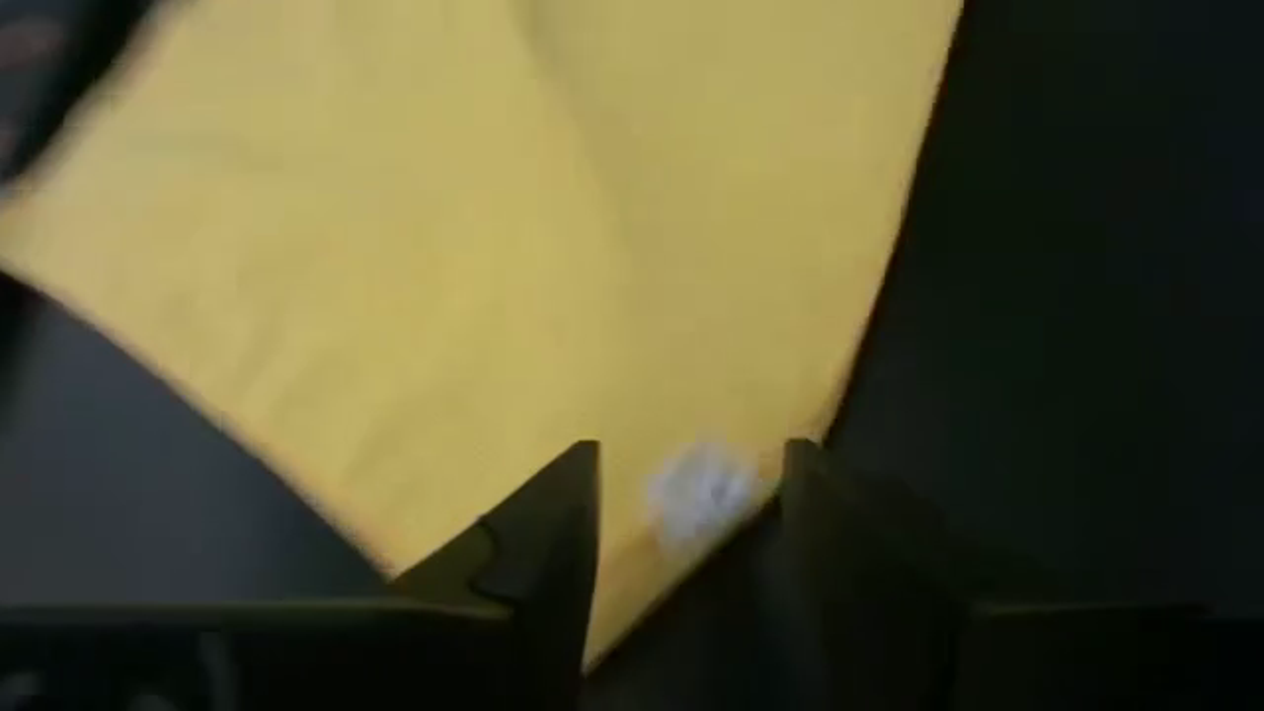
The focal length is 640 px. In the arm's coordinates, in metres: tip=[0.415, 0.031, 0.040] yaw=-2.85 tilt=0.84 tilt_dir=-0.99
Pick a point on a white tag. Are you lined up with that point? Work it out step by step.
White tag: at (696, 490)
Going straight down, the gripper lands at: (738, 520)
Offset right in the image ≈ -0.009 m
Offset up in the image ≈ 0.008 m
Image right, in the arm's axes = (cos(yaw), sin(yaw)) = (cos(-2.85), sin(-2.85)) = (-0.958, -0.287)
Image up, in the arm's axes = (-sin(yaw), cos(yaw)) = (0.287, -0.958)
Move = offset right × image right + offset up × image up = -0.009 × (-0.958, -0.287) + 0.008 × (0.287, -0.958) = (0.011, -0.005) m
New position = tip + move = (0.415, 0.031) + (0.011, -0.005) = (0.426, 0.026) m
Distance to move = √(0.011² + (-0.005)²) = 0.012 m
Lined up (within 0.02 m)? 0.012 < 0.02, so yes
